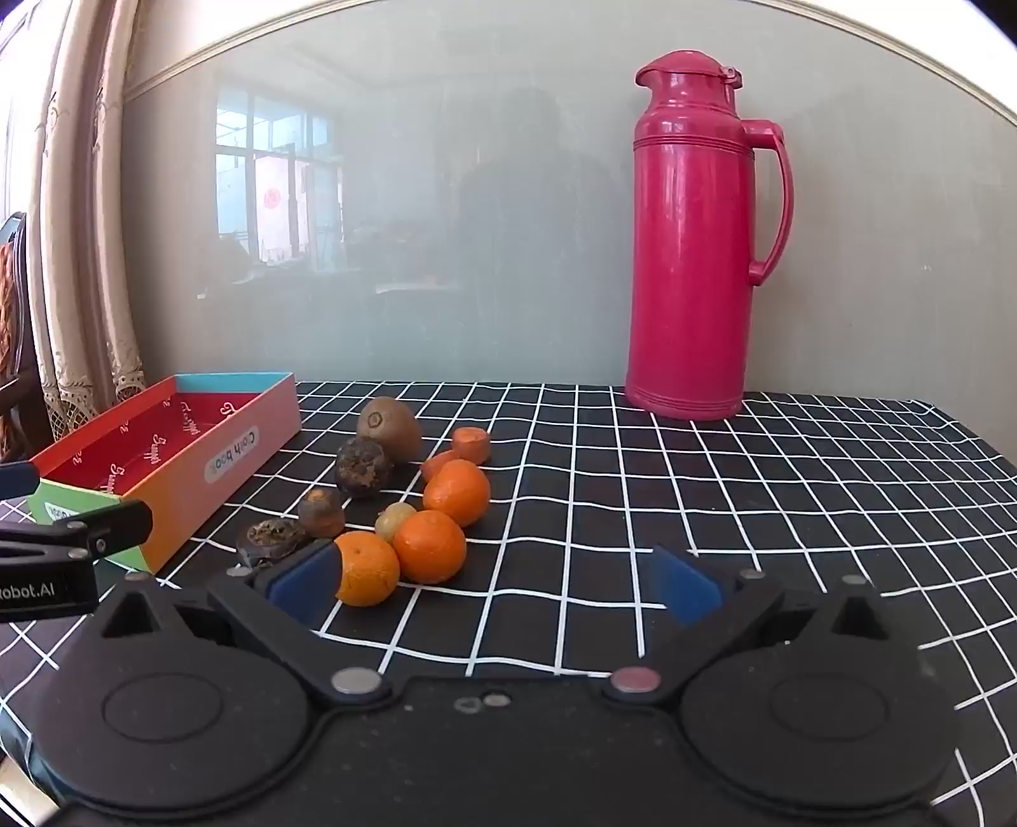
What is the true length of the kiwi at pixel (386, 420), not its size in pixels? 5.5 cm
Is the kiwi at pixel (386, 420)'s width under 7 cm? yes
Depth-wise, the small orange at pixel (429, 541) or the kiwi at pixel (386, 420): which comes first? the small orange
